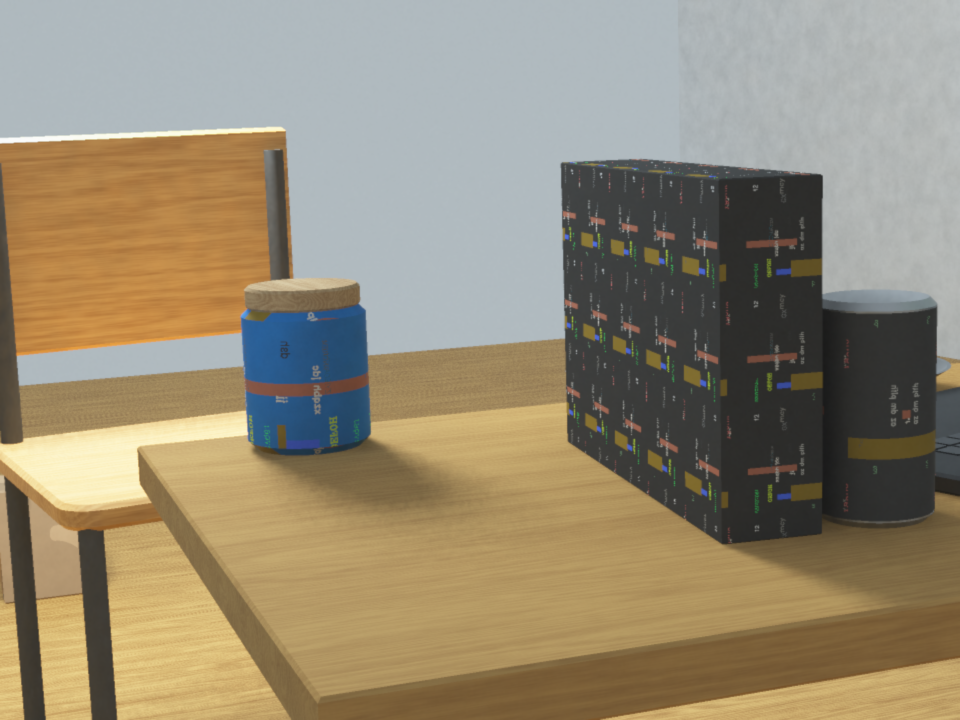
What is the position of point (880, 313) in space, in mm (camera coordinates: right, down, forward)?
(209, -24, 840)

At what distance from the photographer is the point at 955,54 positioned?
16.500 feet

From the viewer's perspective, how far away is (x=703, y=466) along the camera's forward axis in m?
0.858

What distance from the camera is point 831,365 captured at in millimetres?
858

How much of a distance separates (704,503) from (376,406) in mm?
3853

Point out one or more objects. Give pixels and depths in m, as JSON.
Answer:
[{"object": "box", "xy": [698, 338], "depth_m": 0.852}, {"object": "can", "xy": [878, 407], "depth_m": 0.848}]

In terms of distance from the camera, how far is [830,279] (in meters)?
5.664

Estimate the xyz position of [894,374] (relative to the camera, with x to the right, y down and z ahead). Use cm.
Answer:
(21.8, 0.8, 84.5)

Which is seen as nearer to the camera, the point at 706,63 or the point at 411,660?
the point at 411,660

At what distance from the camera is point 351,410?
1.092 metres

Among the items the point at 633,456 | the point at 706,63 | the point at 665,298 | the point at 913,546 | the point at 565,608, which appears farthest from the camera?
the point at 706,63

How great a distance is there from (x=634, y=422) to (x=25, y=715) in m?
1.432

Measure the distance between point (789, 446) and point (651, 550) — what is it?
3.58 inches

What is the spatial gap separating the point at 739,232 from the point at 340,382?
0.358 metres

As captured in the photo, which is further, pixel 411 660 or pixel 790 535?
pixel 790 535

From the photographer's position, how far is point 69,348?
6.912ft

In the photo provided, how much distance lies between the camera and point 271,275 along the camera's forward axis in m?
2.222

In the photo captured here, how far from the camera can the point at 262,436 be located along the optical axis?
1.090 metres
